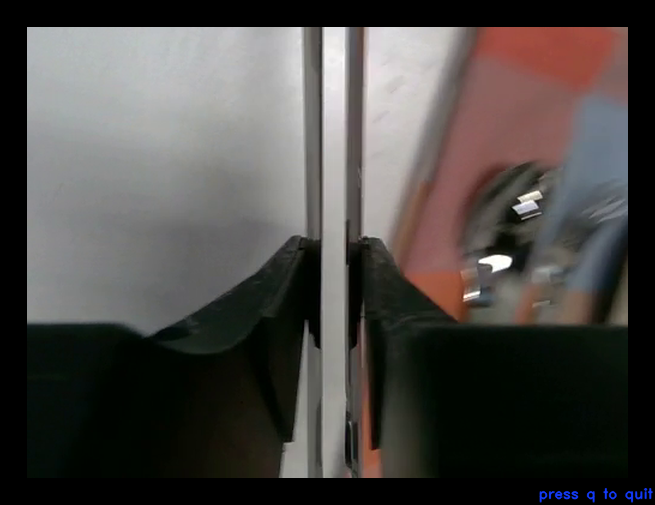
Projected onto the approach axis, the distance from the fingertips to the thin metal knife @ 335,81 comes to 9.5 centimetres.
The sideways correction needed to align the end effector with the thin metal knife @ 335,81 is 0.4 centimetres left.
